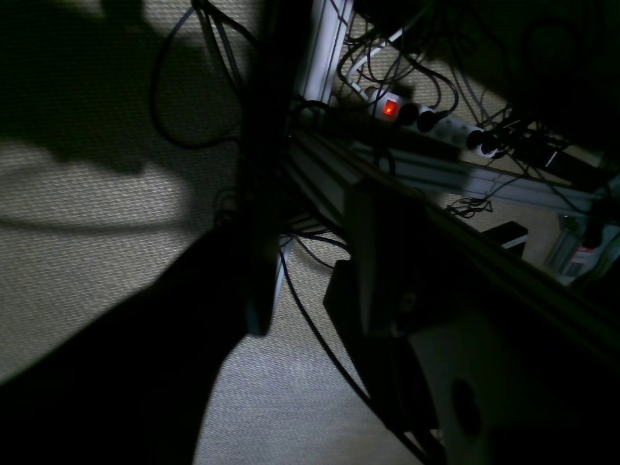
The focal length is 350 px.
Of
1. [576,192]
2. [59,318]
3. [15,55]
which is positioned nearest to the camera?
[15,55]

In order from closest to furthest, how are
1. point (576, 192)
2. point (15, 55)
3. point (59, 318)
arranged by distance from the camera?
point (15, 55) → point (59, 318) → point (576, 192)

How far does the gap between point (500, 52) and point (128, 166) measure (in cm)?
73.2

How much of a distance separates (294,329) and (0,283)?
52.6 centimetres

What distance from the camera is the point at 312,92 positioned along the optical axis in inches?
20.75

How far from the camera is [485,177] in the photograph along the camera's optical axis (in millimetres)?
780

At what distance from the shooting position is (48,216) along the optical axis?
551mm

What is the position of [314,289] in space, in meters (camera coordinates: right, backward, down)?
(0.011, -0.806, 0.132)

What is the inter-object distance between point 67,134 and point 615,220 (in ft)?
4.347

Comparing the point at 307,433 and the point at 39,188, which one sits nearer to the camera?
the point at 39,188

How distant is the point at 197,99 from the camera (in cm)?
53.4

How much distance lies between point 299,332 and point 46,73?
639 mm

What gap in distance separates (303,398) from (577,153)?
0.934 m

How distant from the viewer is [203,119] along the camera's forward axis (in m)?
0.547

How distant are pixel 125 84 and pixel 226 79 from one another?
0.450 ft

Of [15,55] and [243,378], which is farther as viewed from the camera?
[243,378]

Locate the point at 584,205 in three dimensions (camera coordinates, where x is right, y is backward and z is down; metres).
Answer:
(0.755, -0.920, -0.075)

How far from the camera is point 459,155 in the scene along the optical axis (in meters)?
0.749

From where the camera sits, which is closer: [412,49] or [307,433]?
[412,49]

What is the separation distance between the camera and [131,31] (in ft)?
1.580

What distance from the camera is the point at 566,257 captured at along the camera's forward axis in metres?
1.014

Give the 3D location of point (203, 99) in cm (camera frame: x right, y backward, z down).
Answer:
(-15.9, -53.6, -19.8)

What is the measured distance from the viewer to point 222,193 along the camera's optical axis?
0.600m
